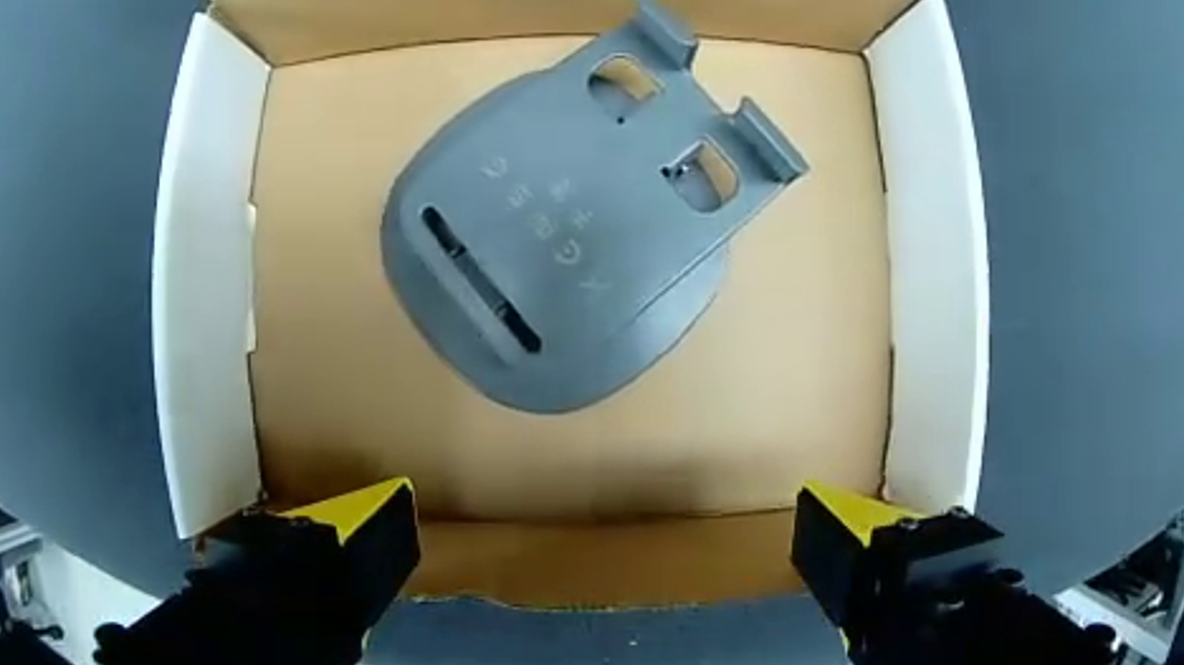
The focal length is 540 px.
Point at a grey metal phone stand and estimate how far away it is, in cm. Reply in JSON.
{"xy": [575, 223], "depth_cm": 11.6}
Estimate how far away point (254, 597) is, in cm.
5.4
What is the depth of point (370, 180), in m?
0.134
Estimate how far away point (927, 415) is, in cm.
11.5
